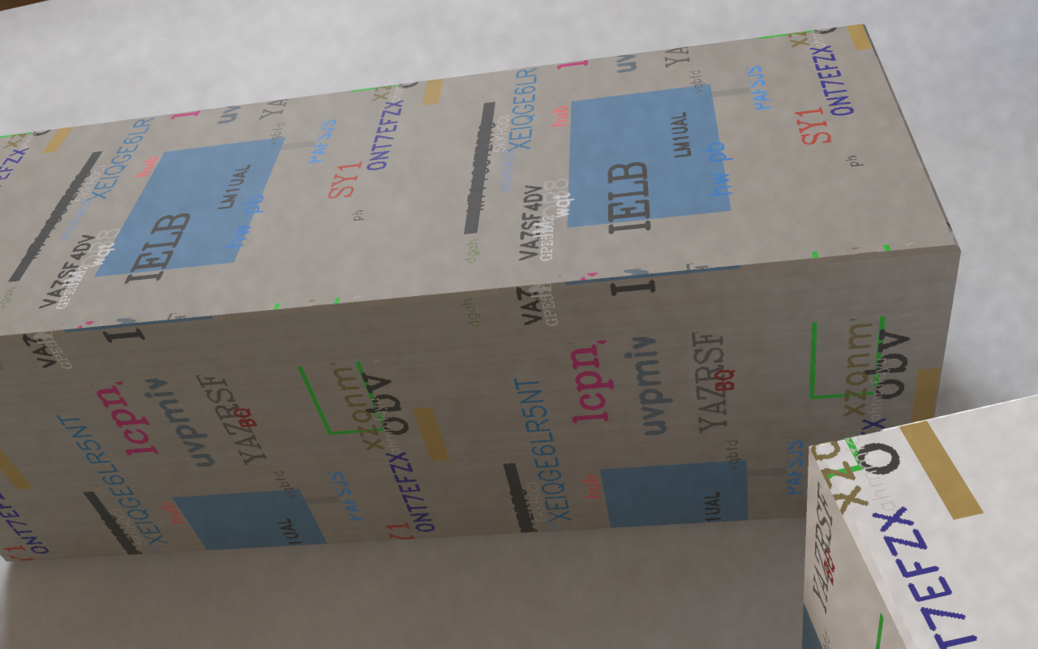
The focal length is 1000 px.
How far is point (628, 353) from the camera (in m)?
0.182
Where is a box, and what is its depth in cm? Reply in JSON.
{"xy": [466, 303], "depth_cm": 17.6}
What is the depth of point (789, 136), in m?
0.192
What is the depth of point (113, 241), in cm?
20.6
